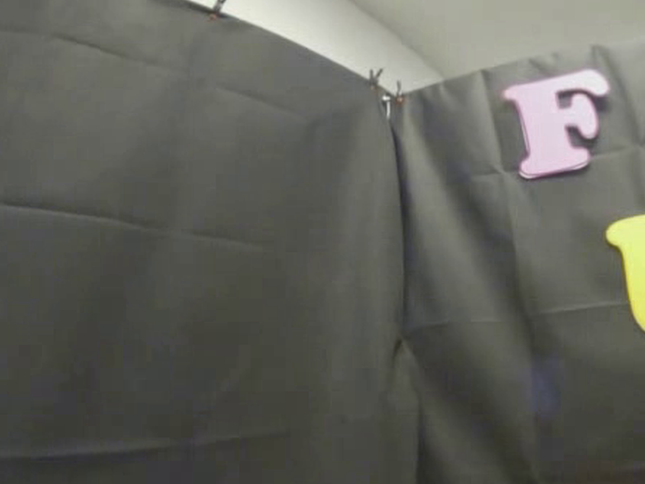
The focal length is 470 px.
camera distance the surface at [560, 236] minus the surface at [210, 381]: 29.8 cm
3D distance between the surface at [568, 478] and the surface at [560, 236]: 69.4 cm
the surface at [496, 176] observed depth: 118.0 cm
